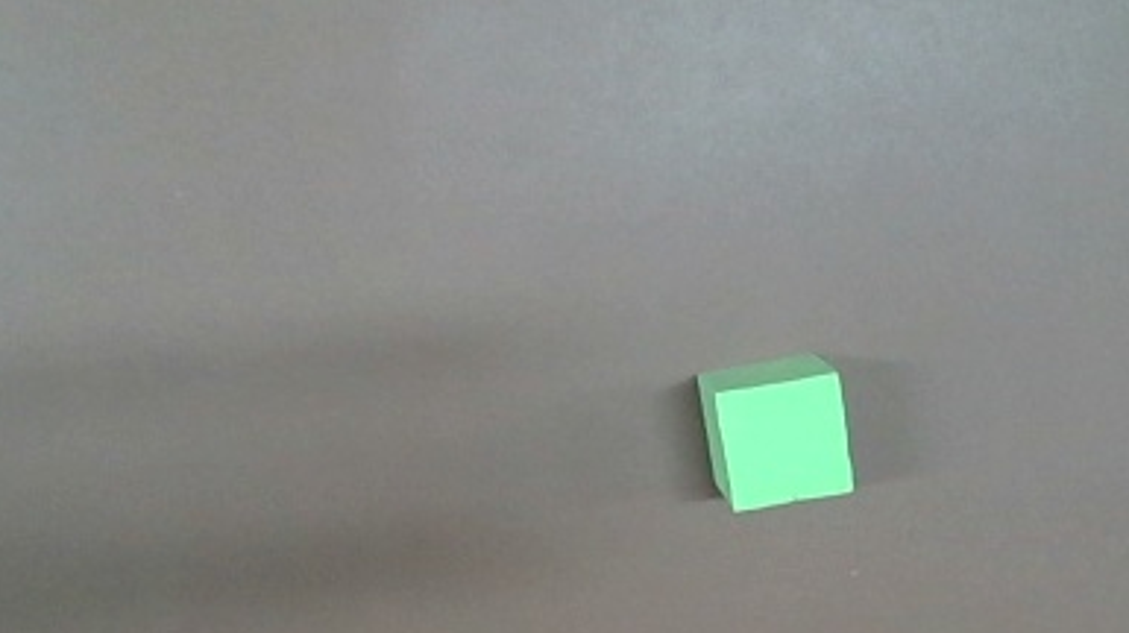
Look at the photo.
- Depth estimate for the green cube, please.
- 53.2 cm
- Looking at the picture, what's the actual width of the green cube?
- 6.5 cm
